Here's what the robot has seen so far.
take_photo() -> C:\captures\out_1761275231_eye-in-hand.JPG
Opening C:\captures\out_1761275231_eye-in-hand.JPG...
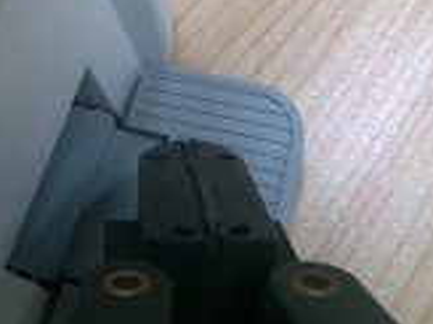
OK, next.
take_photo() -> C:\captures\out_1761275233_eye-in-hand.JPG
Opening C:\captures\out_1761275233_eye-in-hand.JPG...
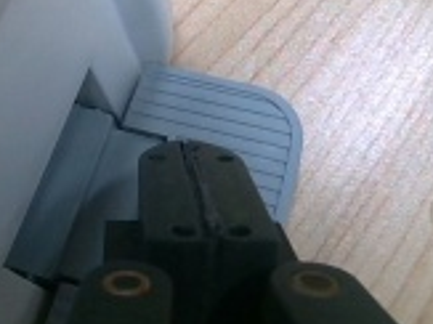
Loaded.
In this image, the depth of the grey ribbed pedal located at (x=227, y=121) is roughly 11.6 cm.
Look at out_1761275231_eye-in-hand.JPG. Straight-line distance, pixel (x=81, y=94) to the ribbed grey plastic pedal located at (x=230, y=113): 3.2 cm.
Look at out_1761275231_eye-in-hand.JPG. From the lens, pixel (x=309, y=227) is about 12.2 cm away.
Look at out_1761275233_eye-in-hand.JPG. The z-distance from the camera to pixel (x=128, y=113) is 11.1 cm.
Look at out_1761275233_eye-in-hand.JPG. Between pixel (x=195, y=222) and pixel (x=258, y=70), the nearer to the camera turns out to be pixel (x=195, y=222).
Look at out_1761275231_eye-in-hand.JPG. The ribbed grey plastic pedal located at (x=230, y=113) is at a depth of 12.4 cm.
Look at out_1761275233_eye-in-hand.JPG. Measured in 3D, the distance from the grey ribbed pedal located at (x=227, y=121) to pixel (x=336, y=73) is 3.5 cm.
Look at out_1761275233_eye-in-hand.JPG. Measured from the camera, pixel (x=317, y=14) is 14.3 cm away.
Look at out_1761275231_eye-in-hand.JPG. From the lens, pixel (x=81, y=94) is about 11.1 cm away.
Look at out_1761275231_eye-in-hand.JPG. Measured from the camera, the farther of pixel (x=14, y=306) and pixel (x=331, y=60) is pixel (x=331, y=60).
